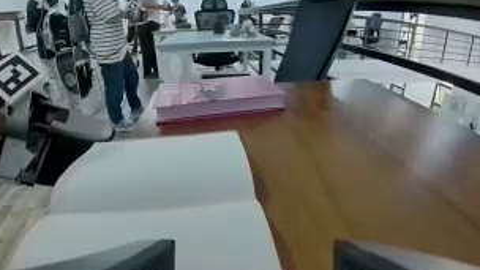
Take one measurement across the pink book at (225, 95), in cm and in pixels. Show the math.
Real span ≈ 24.1 cm
Endpoints: (153, 104), (280, 90)
Span in pixels = √((280 − 153)² + (104 − 90)²) = 128 px
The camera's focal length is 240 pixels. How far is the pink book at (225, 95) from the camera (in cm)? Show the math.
Distance from the camera = focal length × real span / span in pixels = 240 × 24.1 / 128 = 45.2 cm
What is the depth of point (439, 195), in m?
0.222
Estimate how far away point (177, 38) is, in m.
1.728
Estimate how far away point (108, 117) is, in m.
2.393
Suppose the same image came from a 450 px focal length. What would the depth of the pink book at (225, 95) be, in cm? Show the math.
Distance from the camera = focal length × real span / span in pixels = 450 × 24.1 / 128 = 84.7 cm
